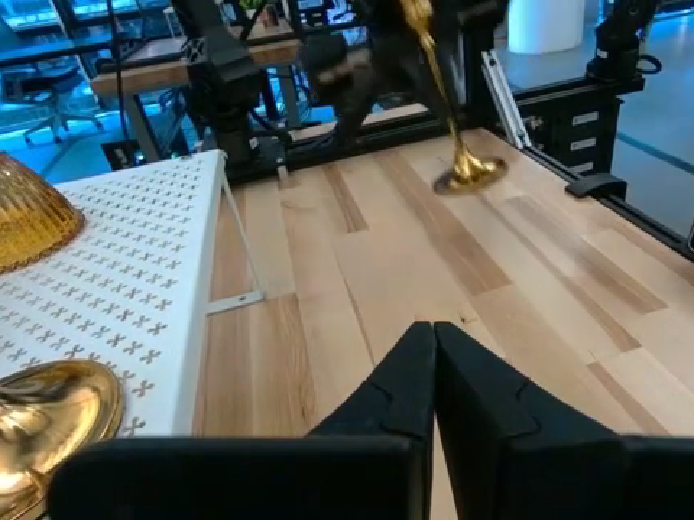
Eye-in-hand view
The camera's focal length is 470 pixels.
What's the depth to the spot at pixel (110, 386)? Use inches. 6.7 in.
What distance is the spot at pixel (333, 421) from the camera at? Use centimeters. 6.2 cm.
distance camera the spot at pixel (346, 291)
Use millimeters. 452 mm.
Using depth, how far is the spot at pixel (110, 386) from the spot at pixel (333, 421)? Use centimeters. 13.5 cm.
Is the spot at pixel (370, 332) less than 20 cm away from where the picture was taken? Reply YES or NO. NO.
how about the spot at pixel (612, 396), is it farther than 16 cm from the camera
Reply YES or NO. YES.
